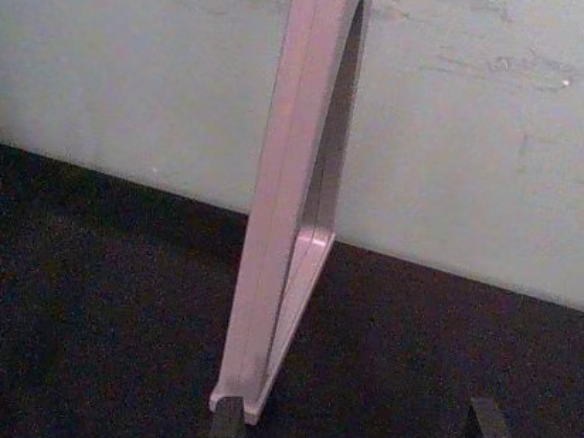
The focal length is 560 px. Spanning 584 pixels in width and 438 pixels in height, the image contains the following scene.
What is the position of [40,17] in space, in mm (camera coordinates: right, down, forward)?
(-172, -138, 399)

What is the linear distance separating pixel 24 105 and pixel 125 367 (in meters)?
0.246

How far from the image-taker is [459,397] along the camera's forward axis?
1.024 ft

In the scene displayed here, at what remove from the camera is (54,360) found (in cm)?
29.8

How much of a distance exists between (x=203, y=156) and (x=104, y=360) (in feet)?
0.574

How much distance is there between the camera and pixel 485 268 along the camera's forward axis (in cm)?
40.4

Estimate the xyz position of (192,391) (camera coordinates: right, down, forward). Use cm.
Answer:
(-5.2, 9.1, 29.3)

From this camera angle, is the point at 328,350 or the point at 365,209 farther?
the point at 365,209

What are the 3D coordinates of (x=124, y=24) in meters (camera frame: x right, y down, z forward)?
(-0.111, -0.130, 0.385)

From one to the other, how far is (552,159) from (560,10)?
0.092m

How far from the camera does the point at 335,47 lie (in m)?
0.212

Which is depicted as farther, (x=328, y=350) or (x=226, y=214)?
(x=226, y=214)

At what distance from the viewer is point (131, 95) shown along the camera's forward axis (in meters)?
0.412

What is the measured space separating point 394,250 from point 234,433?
285 millimetres

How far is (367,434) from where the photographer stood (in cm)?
28.5

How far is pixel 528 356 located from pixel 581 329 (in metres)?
0.061

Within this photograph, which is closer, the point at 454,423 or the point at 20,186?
the point at 454,423

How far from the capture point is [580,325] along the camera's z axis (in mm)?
379

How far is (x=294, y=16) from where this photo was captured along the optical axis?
0.211m

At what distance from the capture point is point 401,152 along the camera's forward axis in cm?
37.4
